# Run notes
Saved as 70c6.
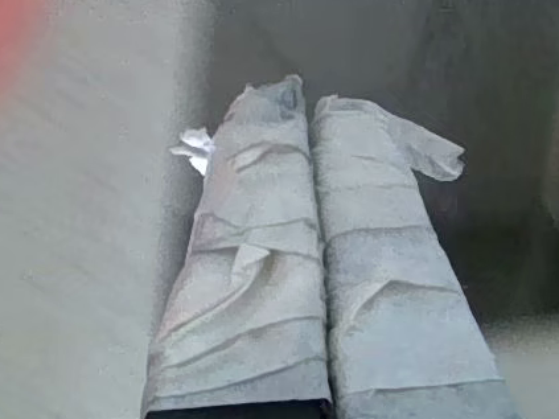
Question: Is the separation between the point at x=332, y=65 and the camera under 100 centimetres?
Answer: Yes.

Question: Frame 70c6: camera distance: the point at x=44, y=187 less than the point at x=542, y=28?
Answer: Yes.

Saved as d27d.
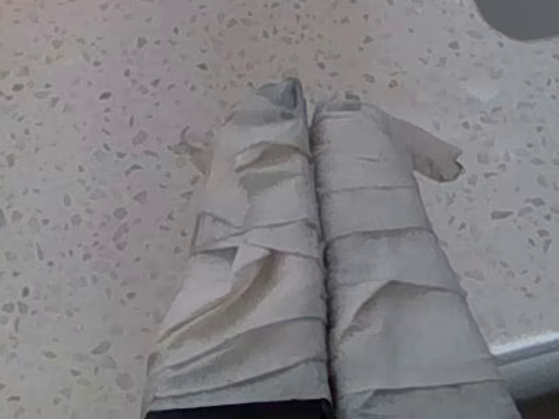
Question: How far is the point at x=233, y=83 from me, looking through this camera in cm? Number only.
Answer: 29.7

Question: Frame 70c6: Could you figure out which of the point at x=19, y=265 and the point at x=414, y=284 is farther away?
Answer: point at x=19, y=265

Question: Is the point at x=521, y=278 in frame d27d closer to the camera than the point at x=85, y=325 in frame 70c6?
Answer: Yes.

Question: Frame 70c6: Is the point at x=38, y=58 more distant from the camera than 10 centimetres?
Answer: Yes.

